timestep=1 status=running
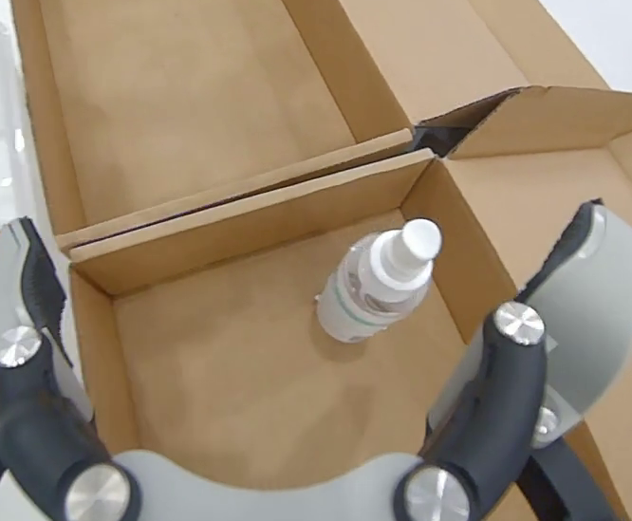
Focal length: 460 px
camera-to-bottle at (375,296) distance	0.200 m
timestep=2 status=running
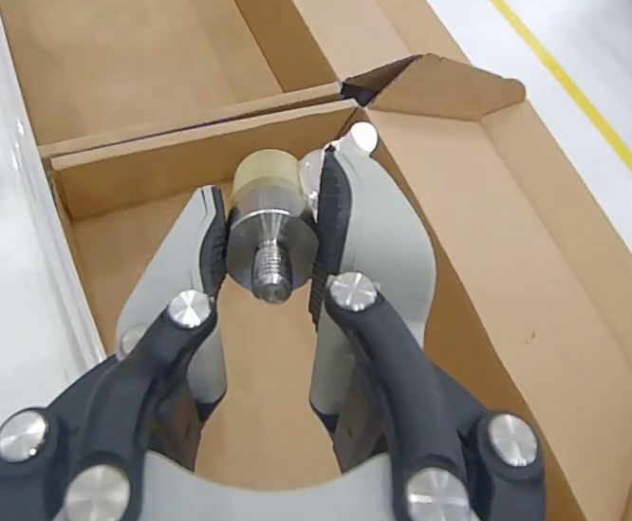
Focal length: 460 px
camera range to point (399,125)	0.348 m
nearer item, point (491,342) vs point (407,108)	point (491,342)
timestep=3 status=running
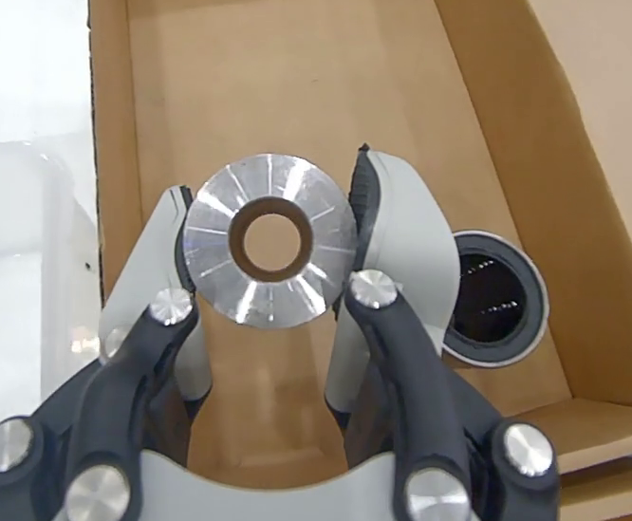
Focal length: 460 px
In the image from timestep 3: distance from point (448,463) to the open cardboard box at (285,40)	0.262 m
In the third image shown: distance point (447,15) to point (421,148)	0.095 m
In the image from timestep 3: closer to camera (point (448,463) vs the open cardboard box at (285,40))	point (448,463)
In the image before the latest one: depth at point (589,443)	0.323 m
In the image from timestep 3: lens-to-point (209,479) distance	0.218 m
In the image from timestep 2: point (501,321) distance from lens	0.318 m
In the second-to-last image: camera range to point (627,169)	1.625 m
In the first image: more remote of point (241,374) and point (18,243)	point (241,374)
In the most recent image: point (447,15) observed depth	0.274 m
